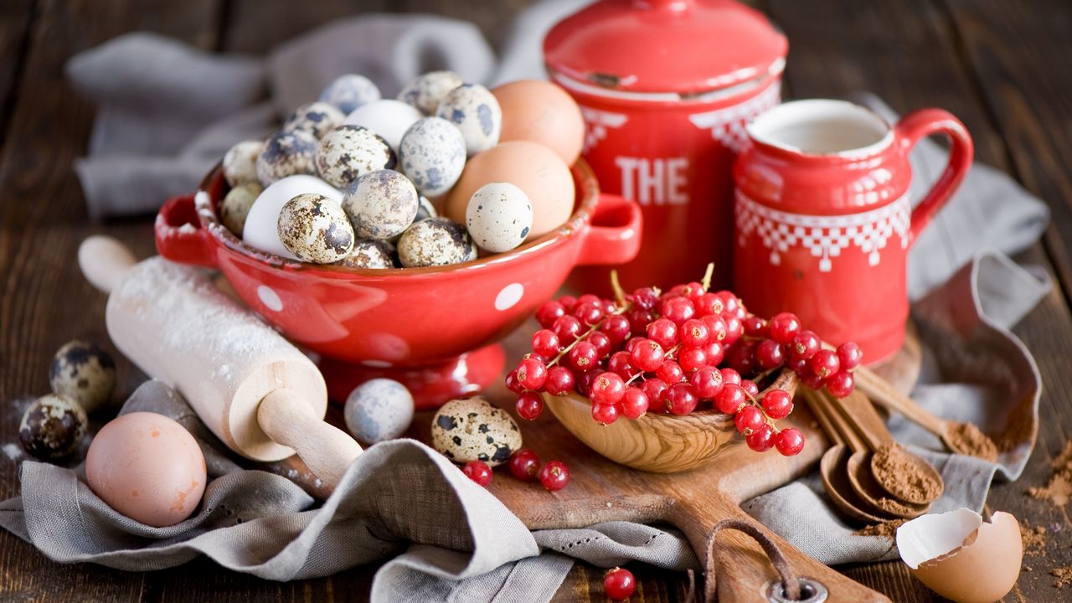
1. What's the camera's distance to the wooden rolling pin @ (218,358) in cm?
75
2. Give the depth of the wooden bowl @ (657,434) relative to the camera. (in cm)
72
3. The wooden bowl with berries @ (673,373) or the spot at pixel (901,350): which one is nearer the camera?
wooden bowl with berries @ (673,373)
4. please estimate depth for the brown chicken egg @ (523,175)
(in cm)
76
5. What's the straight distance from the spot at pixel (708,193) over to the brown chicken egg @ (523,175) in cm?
13
